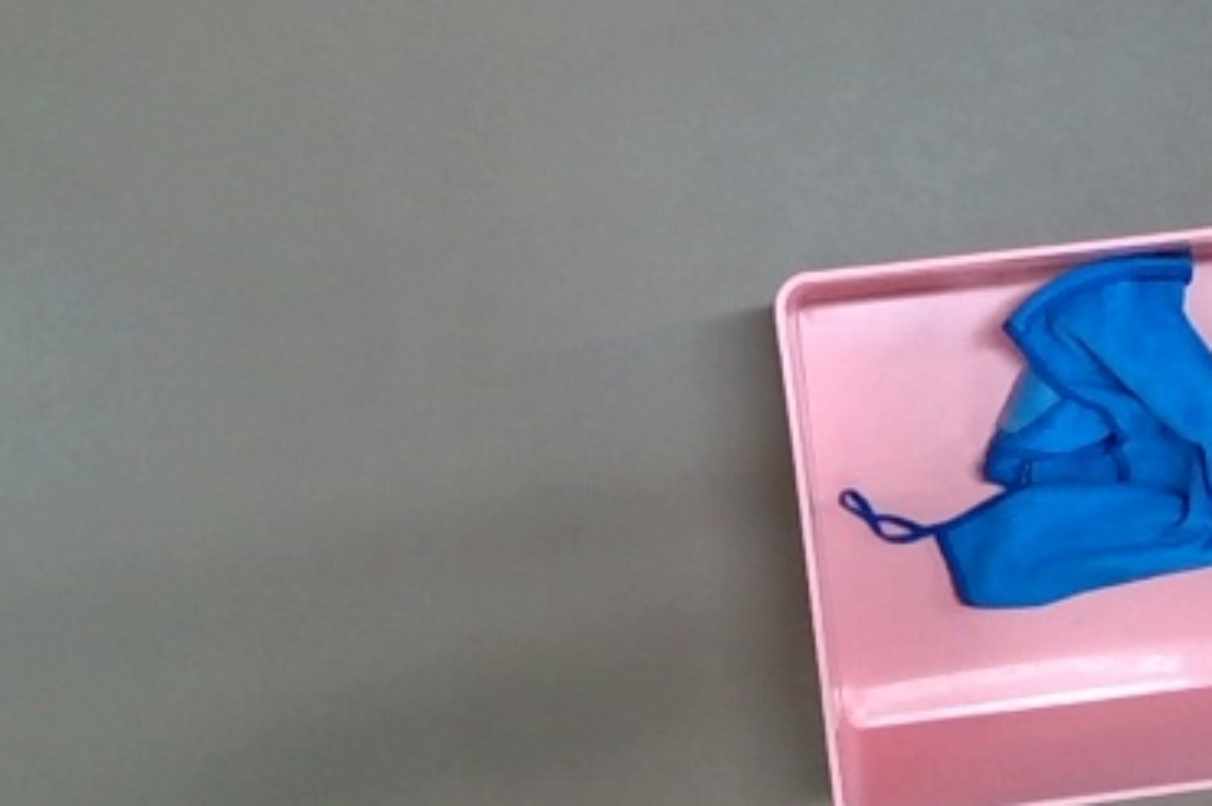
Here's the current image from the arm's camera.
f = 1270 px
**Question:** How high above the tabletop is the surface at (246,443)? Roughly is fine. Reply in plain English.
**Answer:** Its height is 0 cm.

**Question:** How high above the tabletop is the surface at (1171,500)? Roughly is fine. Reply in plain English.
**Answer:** It's 3 cm up.

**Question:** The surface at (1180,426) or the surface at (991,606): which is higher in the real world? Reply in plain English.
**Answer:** It's the surface at (1180,426).

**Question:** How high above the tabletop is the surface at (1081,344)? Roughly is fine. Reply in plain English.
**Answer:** Its height is 4 cm.

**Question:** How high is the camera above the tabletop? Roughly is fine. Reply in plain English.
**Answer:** It's 63 cm up.

